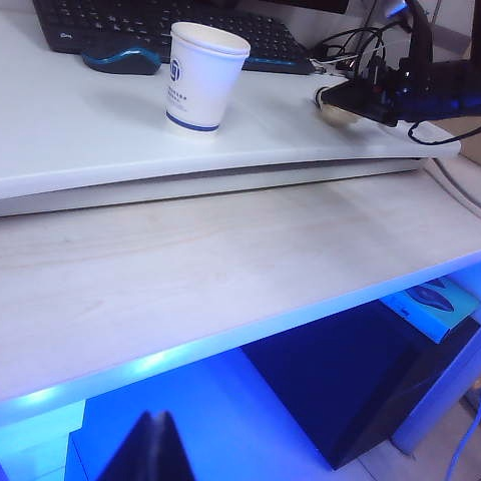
To get my fingers lined up with the white paper cup, which way and how far do I move sideways?
Answer: 1.1 centimetres right
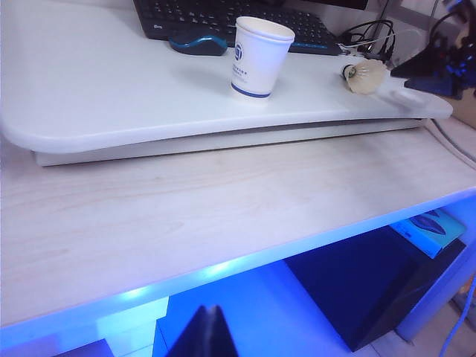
To get my fingers lined up with the white paper cup, which way and how far do I move sideways?
Answer: 2.8 centimetres right
